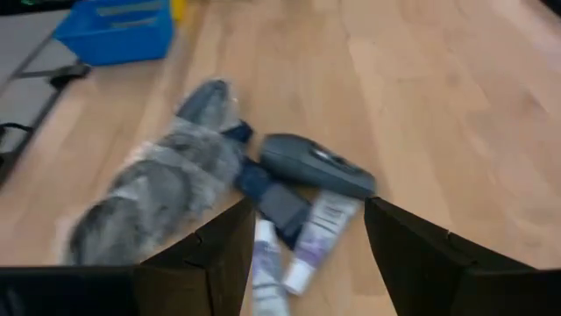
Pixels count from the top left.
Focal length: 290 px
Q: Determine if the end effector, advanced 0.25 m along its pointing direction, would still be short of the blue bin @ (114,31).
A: yes
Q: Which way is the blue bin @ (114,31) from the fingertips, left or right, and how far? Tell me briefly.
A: Looks like 0.245 m left.
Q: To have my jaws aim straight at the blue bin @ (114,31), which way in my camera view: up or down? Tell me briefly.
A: Nudge it up.
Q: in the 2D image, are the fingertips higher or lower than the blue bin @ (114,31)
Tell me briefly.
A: The fingertips are lower in the 2D image.
